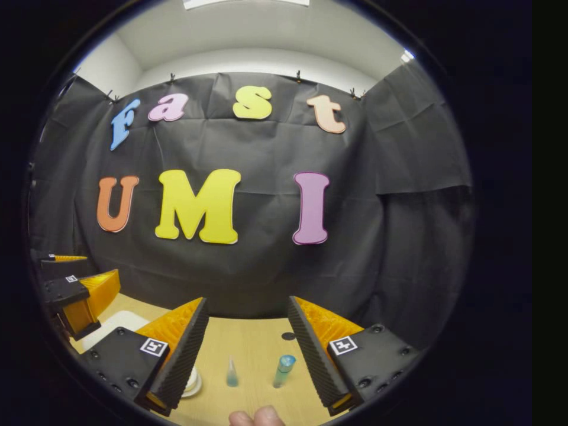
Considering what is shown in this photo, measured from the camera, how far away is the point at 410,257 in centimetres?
75.7

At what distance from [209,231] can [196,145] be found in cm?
42.3

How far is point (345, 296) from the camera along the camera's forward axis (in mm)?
809

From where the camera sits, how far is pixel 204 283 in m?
0.70

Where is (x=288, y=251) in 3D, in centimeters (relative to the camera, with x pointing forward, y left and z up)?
(76.3, -2.1, -16.9)

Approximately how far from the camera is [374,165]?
934 mm

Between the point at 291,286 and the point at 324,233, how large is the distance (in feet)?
0.94

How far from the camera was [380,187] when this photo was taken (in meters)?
0.92

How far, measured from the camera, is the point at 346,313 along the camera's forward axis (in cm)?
81.4

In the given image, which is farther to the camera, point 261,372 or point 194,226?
point 194,226

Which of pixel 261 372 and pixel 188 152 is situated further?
pixel 188 152

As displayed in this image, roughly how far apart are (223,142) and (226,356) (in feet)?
3.01

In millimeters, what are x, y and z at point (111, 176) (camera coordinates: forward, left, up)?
(652, 812, 240)

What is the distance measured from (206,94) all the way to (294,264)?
39.64 inches

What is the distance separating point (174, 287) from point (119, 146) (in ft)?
2.79

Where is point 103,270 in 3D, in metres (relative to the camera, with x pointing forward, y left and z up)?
(0.616, 0.896, -0.310)

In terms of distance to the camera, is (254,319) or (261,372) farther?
(254,319)

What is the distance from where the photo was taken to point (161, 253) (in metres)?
0.67

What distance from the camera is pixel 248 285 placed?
0.73 m

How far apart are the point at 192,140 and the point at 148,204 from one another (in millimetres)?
371

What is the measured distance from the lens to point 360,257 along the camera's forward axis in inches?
32.69
